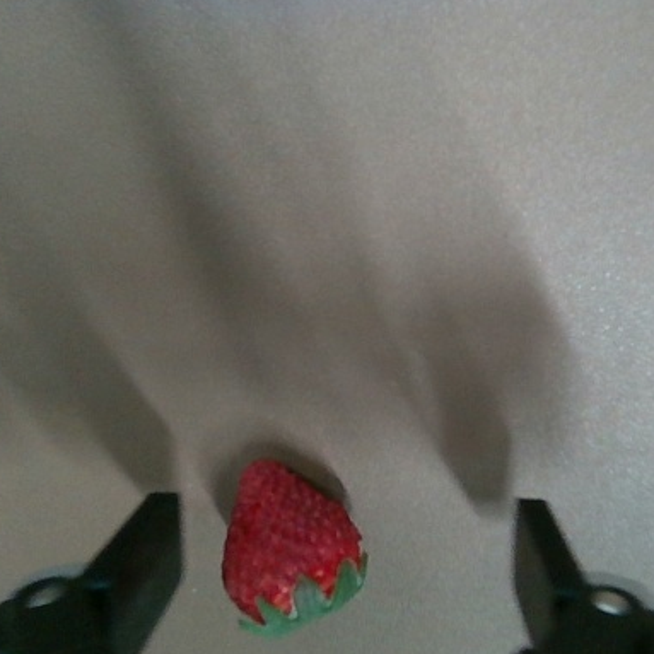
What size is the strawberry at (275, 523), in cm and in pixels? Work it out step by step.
Physical size ≈ 3.6 cm
Opposite edges: (249, 466), (318, 617)
Size in the image = √((318 − 249)² + (617 − 466)²) = 166 px
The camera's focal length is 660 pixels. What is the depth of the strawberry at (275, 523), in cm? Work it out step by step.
Depth = focal length × physical size / size in the image = 660 × 3.6 / 166 = 14.3 cm
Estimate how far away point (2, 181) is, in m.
0.141
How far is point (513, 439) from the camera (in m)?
0.153
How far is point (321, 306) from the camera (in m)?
0.146
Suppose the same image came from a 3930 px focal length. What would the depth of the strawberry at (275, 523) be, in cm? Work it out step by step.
Depth = focal length × physical size / size in the image = 3930 × 3.6 / 166 = 85.2 cm
